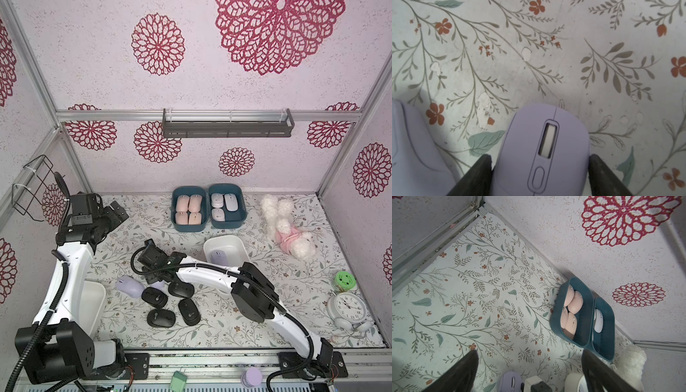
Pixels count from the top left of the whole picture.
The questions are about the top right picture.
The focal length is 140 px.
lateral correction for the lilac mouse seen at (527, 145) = Left 0.7 centimeters
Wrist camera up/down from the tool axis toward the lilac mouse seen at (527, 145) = Up
